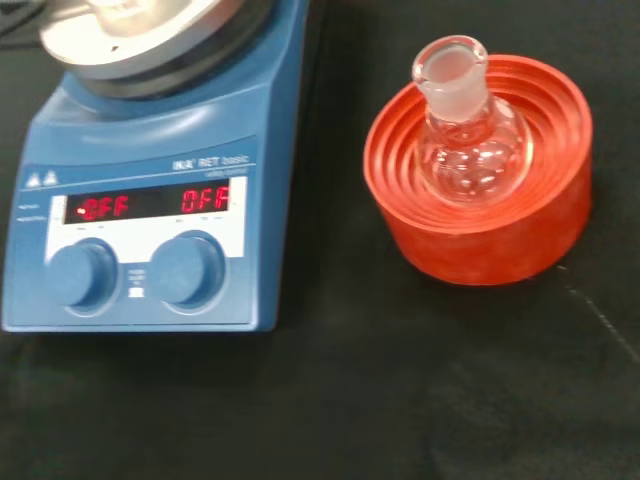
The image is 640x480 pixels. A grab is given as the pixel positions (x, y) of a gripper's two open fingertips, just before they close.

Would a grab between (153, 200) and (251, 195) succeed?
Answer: No

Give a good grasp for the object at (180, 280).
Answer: [[162, 326], [206, 216]]

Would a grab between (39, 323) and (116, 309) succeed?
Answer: No

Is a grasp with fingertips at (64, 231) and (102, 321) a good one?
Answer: Yes

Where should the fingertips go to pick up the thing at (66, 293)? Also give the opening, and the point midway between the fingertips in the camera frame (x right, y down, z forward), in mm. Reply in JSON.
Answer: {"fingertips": [[62, 328], [98, 225]], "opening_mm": 54, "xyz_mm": [-122, 18, 311]}

